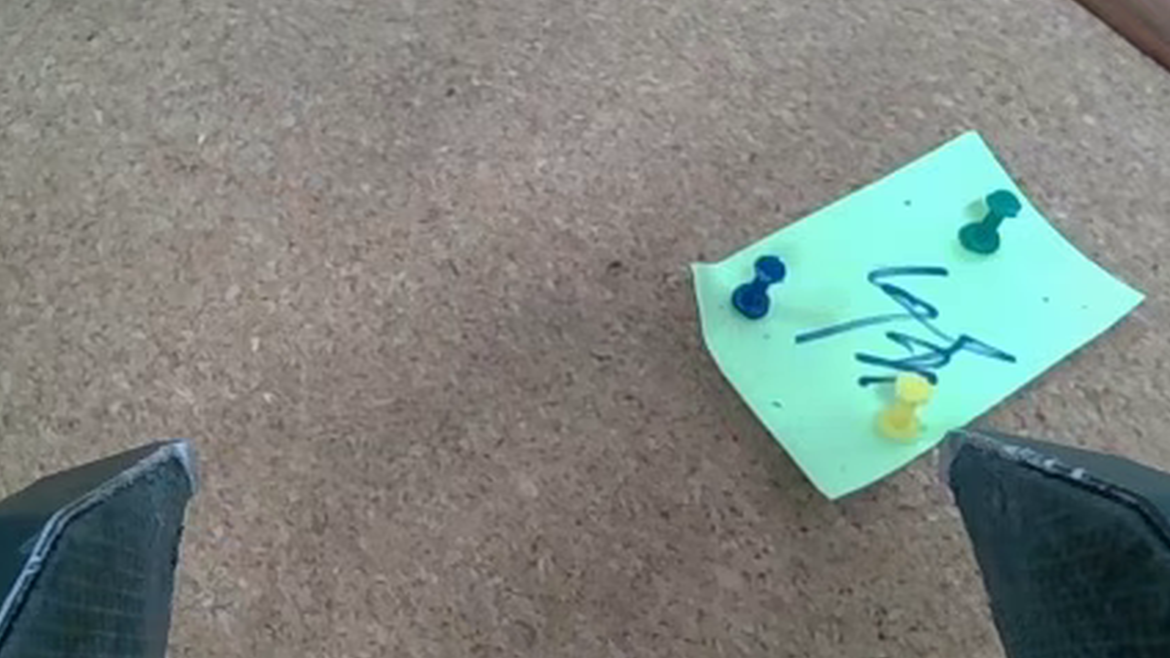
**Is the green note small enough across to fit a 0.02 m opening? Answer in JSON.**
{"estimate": false}

